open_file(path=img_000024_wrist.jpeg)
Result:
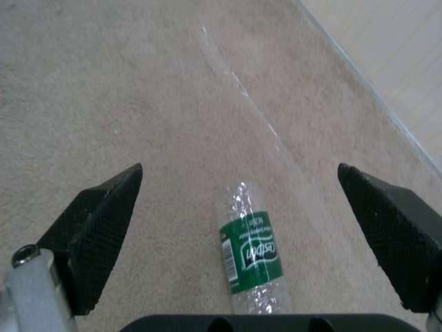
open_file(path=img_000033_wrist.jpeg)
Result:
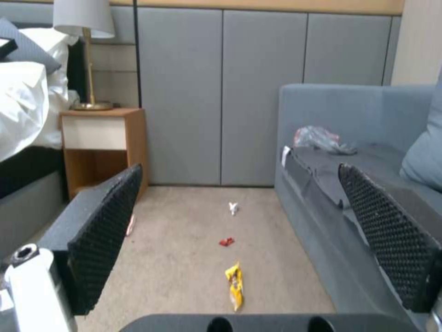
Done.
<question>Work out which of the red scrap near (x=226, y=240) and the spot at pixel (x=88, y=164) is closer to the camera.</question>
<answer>the red scrap near (x=226, y=240)</answer>
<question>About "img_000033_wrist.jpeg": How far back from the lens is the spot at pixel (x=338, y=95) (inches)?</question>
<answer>55.9 in</answer>
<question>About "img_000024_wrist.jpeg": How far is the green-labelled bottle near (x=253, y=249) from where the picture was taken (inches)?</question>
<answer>9.6 in</answer>
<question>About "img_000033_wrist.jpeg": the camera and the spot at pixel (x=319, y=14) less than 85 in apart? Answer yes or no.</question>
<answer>yes</answer>
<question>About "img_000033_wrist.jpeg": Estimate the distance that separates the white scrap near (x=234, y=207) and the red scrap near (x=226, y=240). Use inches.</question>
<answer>10.8 in</answer>
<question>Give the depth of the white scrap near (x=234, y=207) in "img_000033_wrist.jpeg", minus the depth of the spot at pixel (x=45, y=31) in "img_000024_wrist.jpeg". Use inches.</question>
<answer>42.1 in</answer>
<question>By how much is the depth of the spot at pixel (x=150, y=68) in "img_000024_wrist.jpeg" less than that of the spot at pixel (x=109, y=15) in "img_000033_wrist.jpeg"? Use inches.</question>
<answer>39.9 in</answer>
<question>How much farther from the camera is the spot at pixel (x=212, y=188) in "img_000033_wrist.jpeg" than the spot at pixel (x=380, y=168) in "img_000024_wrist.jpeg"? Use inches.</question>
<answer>46.6 in</answer>
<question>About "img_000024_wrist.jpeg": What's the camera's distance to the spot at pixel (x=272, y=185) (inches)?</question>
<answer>13.6 in</answer>
